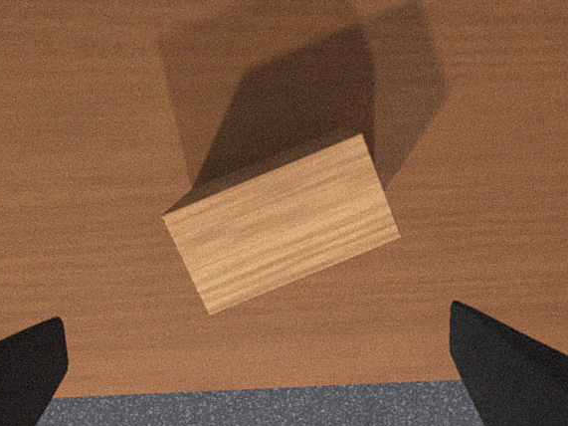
The gap between the jaw tips and the surface at (186,85) is about 8.7 in.
With respect to the fingers, the surface at (50,267) is located on the left.
The in-plane displacement between the gripper axis and the block located at (282,219) amounts to 0.2 in right and 0.1 in up.
In this image, the depth of the block located at (282,219) is roughly 9.6 in.
The surface at (538,227) lies ahead of the gripper tips, along the gripper axis, by 7.9 in.
The along-axis distance from the fingertips to the surface at (50,267) works out to 7.7 in.
From the hand's current position, the surface at (538,227) is to the right.
